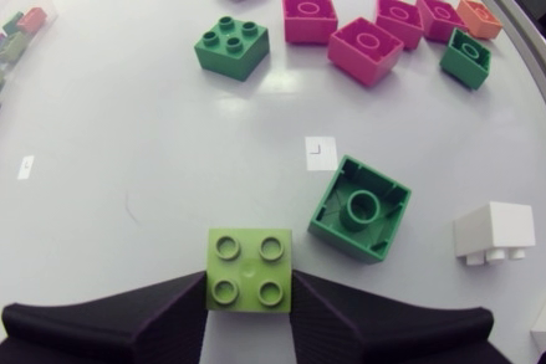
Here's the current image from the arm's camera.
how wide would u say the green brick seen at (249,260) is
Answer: 0.030 m
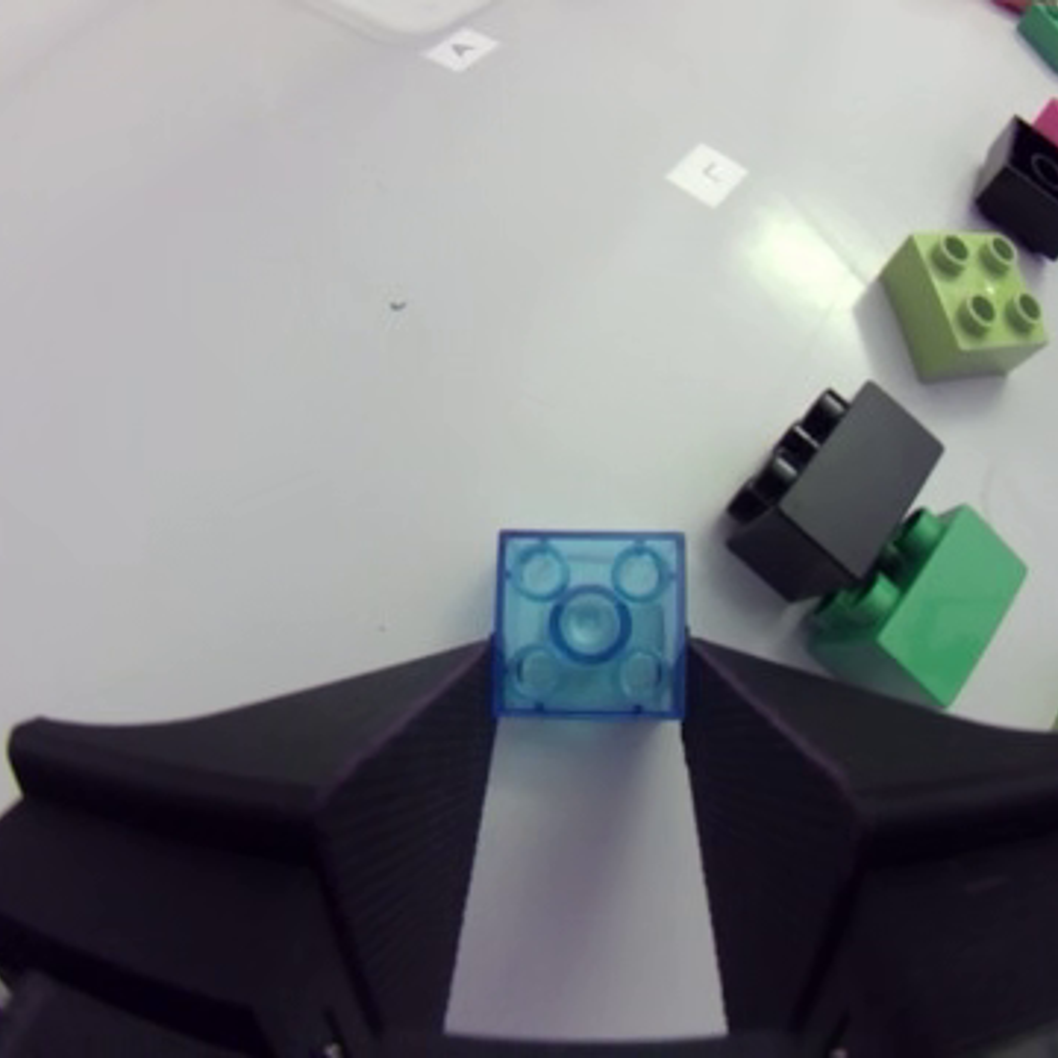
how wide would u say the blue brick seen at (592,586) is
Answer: 0.030 m
